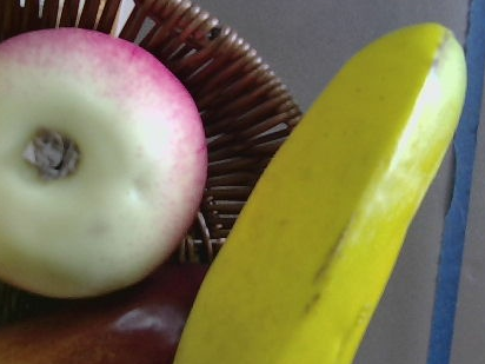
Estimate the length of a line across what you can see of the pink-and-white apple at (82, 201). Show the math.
Actual span ~ 7.1 cm
Endpoints: (80, 29), (84, 295)
Apparent span = sqrt((84 - 80)**2 + (295 - 29)**2) = 266 px
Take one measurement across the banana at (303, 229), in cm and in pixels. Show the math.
Actual span ~ 3.2 cm
Endpoints: (246, 204), (391, 269)
Apparent span = sqrt((391 - 246)**2 + (269 - 204)**2) = 159 px
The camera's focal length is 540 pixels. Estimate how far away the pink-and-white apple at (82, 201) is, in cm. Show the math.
Depth = focal length * actual span / apparent span = 540 * 7.1 / 266 = 14.4 cm
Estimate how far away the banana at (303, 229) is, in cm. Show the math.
Depth = focal length * actual span / apparent span = 540 * 3.2 / 159 = 10.9 cm
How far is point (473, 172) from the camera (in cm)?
22.8
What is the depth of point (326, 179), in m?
0.108
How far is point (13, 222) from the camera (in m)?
0.134
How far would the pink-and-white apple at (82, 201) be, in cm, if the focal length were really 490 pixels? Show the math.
Depth = focal length * actual span / apparent span = 490 * 7.1 / 266 = 13.1 cm
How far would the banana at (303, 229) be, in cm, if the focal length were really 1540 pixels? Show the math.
Depth = focal length * actual span / apparent span = 1540 * 3.2 / 159 = 31.0 cm
